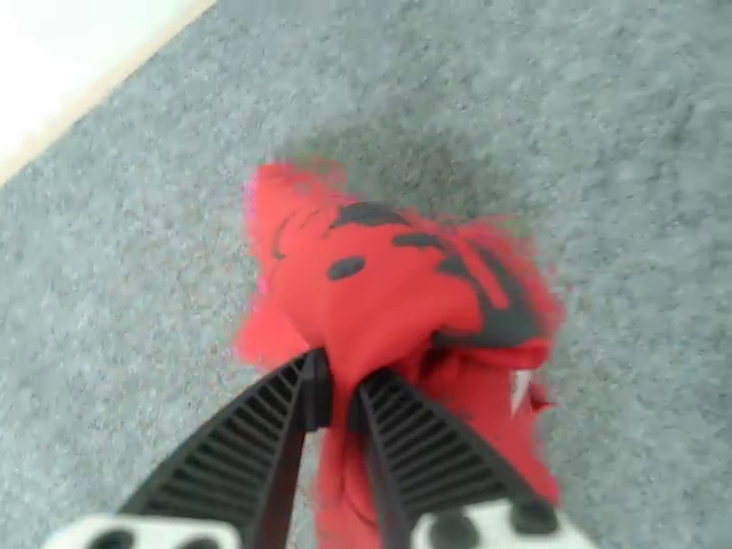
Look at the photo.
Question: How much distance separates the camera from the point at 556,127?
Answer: 28.6cm

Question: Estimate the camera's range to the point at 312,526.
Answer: 27.3cm

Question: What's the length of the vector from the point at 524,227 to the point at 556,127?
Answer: 5.9cm

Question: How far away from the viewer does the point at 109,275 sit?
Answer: 31.7cm

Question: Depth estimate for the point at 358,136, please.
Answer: 30.8cm

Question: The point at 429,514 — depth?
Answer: 7.9cm

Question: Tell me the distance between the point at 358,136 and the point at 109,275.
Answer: 17.3cm

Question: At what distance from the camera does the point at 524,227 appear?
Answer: 28.0cm

